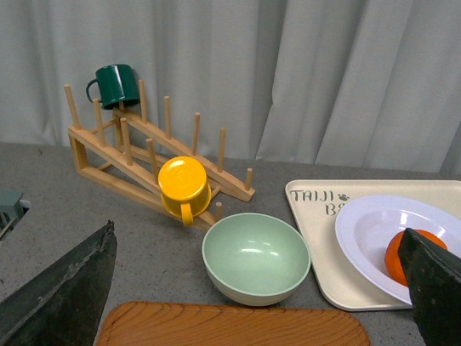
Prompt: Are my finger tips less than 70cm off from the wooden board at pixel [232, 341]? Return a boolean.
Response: true

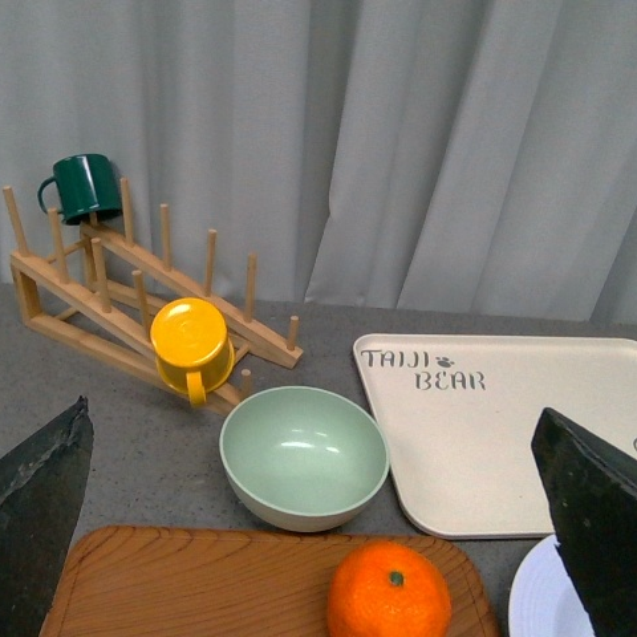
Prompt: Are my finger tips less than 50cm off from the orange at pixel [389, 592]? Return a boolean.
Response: true

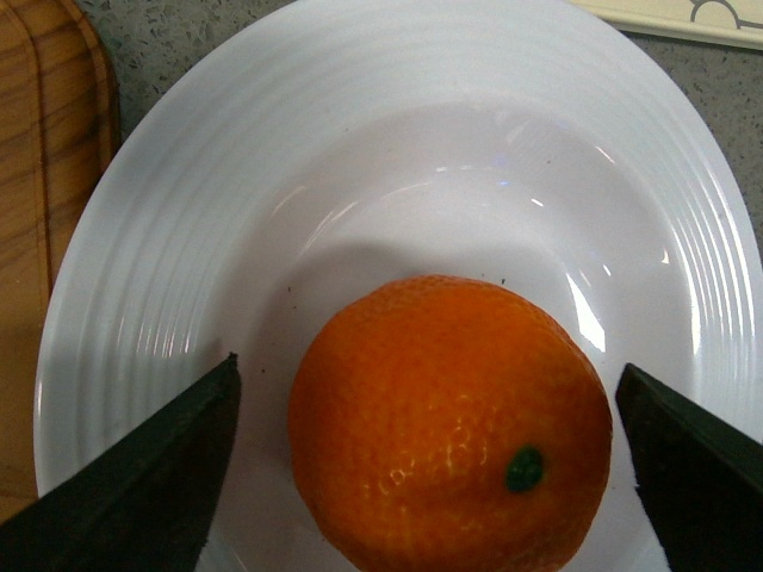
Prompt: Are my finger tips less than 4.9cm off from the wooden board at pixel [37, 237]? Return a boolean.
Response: false

